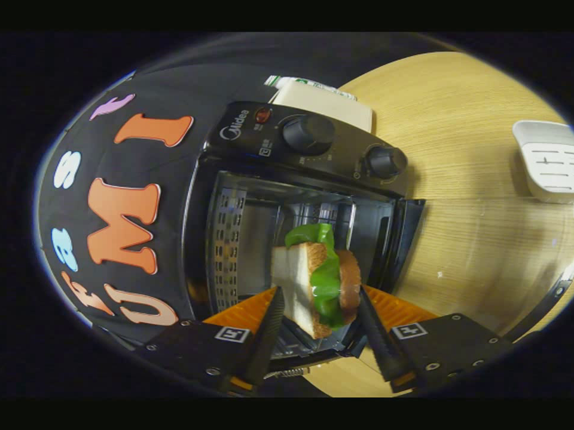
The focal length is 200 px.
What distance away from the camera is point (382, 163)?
0.151 m

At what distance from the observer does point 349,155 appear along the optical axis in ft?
0.480

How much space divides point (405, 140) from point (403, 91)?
0.107 meters

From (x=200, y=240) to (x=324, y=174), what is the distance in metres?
0.102

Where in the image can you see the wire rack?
(301, 215)

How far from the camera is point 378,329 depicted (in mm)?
71

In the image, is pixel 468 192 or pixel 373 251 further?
pixel 373 251

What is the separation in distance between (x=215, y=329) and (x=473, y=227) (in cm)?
20.8

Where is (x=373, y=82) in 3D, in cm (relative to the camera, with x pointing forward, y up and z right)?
(25.4, 28.7, 14.4)

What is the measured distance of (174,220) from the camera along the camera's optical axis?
470 millimetres

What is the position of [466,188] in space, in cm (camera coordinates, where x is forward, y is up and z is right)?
(12.2, 3.2, 16.3)

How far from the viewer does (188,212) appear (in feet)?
0.371

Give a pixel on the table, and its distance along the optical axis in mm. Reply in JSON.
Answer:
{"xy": [456, 113], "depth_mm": 123}

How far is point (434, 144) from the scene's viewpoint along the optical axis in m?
0.156

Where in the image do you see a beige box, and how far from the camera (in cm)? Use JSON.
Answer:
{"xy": [327, 101], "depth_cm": 21.7}

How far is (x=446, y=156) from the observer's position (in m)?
0.143

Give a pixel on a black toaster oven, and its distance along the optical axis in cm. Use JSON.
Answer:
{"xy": [313, 156], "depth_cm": 13.5}

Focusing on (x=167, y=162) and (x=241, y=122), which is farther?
(x=167, y=162)

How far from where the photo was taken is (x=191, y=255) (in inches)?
4.52

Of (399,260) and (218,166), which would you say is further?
(399,260)

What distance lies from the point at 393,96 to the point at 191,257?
0.340 m
